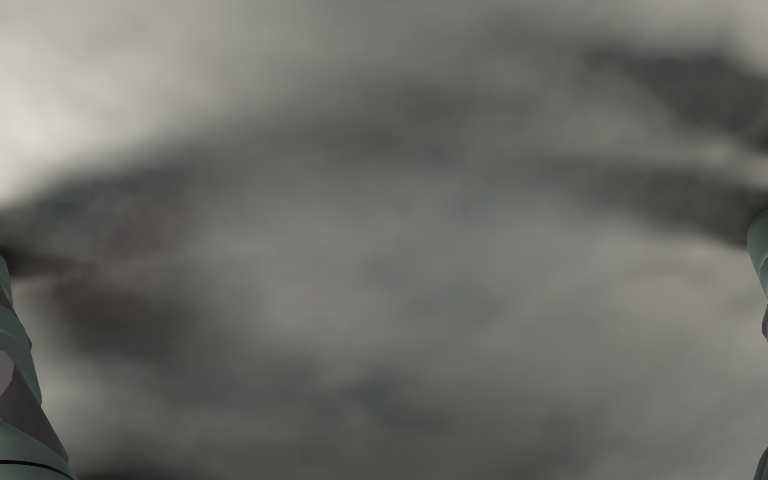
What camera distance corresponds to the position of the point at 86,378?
0.486 ft

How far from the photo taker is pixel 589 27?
0.107 m

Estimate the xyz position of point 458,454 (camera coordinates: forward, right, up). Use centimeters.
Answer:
(16.6, 2.1, -6.0)

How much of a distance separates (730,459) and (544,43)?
0.136 metres

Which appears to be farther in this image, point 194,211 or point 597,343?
point 597,343

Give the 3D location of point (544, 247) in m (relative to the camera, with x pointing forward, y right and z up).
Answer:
(0.131, 0.035, -0.002)

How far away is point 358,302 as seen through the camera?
0.452 feet

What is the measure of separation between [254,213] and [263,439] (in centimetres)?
7.0

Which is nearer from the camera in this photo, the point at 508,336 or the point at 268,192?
the point at 268,192

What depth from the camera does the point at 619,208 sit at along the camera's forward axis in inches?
4.97

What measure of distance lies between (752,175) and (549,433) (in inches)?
3.28

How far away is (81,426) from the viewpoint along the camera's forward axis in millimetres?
157

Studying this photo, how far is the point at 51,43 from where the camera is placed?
106 millimetres

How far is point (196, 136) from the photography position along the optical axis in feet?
0.380

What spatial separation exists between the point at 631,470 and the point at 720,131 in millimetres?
104

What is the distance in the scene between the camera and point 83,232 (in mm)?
126

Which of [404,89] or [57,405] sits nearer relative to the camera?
[404,89]

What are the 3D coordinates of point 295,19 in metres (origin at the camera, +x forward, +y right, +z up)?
(0.105, -0.016, 0.039)

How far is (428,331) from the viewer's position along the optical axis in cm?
14.3

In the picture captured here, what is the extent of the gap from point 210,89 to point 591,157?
0.076m

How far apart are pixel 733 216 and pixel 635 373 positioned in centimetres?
4.7
